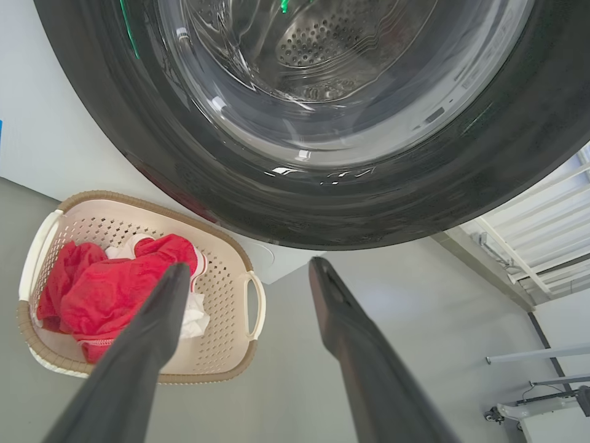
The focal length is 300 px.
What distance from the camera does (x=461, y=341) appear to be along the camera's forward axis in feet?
3.913

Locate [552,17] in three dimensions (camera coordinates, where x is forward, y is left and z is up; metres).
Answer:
(0.248, -0.207, 0.164)

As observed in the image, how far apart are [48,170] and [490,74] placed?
0.516m

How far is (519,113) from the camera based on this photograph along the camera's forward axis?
29.3 cm

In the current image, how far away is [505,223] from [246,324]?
5.649 feet

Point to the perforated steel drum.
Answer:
[313,43]

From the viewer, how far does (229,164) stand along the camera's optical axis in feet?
1.076

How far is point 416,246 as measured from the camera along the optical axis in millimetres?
1402

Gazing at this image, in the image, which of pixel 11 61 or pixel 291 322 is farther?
pixel 291 322

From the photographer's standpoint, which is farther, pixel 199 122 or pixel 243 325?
pixel 243 325

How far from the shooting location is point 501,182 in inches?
12.17

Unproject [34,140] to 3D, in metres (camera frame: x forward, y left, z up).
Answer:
(0.320, 0.315, 0.098)

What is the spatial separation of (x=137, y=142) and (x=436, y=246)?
158.5 centimetres

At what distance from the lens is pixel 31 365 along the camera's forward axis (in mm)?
308

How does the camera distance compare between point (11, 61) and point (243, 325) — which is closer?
point (11, 61)

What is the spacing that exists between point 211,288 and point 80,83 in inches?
13.98

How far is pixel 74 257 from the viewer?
13.42 inches

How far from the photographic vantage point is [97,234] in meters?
0.378
